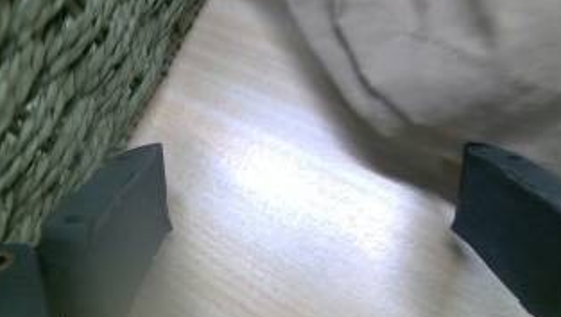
### the camera and point (346, 104) less than 0.06 meters apart?
1: No
2: Yes
1

### I want to know how far point (346, 104) is from point (407, 33).
1: 0.03 meters
2: 0.01 meters
1

### Does point (540, 205) appear closer to the camera than point (407, 33) in this picture?
1: Yes
2: No
1

